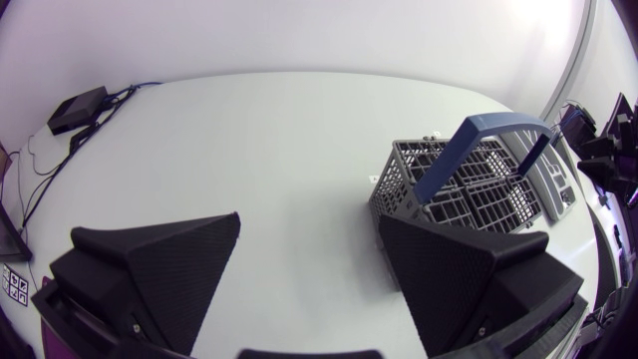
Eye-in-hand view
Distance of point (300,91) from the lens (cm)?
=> about 51.0 centimeters
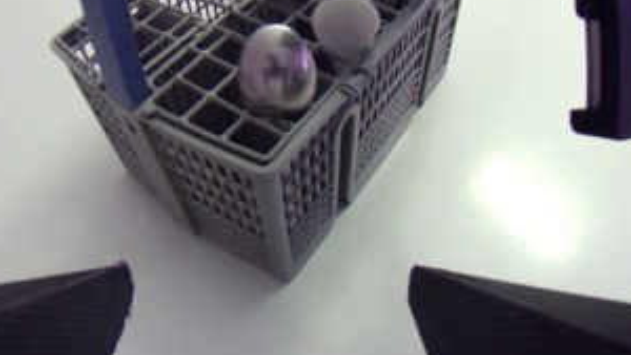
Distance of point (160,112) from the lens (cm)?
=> about 17.6 centimeters
